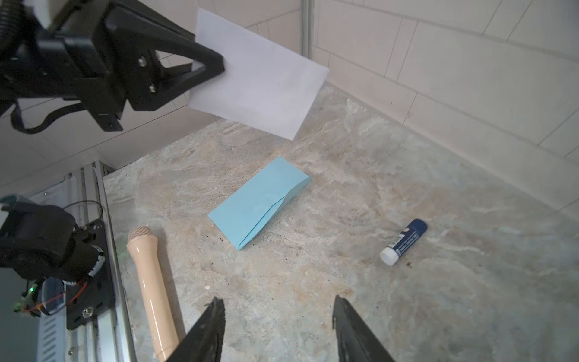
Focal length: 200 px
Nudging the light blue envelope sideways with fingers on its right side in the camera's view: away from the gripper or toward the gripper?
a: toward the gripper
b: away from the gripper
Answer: b: away from the gripper
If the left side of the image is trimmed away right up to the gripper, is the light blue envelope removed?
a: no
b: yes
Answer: b: yes
